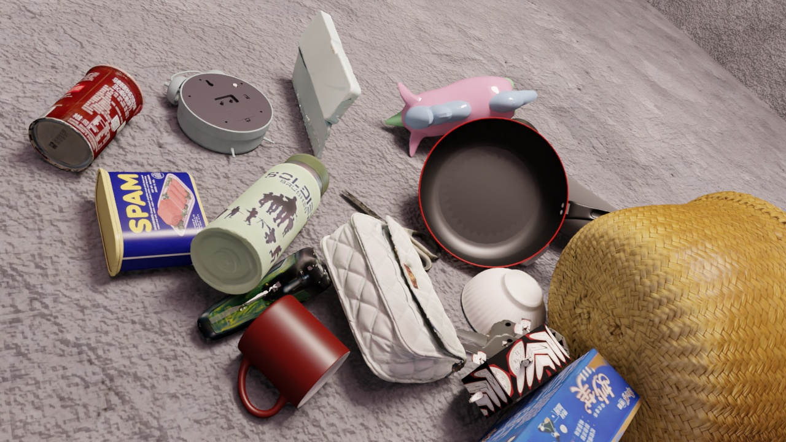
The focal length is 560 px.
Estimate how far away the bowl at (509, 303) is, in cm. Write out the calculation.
Edge pixels: (460, 301), (544, 301)
Physical size across the view ≈ 11.0 cm
Size in pixels = 544 - 460 = 84 px
Depth = focal length · physical size / size in pixels = 560 · 11.0 / 84 = 73.3 cm
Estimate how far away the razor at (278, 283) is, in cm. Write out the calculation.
Edge pixels: (199, 332), (324, 264)
Physical size across the view ≈ 14.9 cm
Size in pixels = √((324 - 199)² + (332 - 264)²) = 142 px
Depth = focal length · physical size / size in pixels = 560 · 14.9 / 142 = 58.8 cm
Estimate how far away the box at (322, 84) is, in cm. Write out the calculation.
Edge pixels: (323, 11), (319, 157)
Physical size across the view ≈ 21.4 cm
Size in pixels = √((323 - 319)² + (157 - 11)²) = 146 px
Depth = focal length · physical size / size in pixels = 560 · 21.4 / 146 = 82.1 cm
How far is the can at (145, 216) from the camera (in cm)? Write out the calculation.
Edge pixels: (98, 221), (208, 221)
Physical size across the view ≈ 11.7 cm
Size in pixels = 208 - 98 = 110 px
Depth = focal length · physical size / size in pixels = 560 · 11.7 / 110 = 59.6 cm
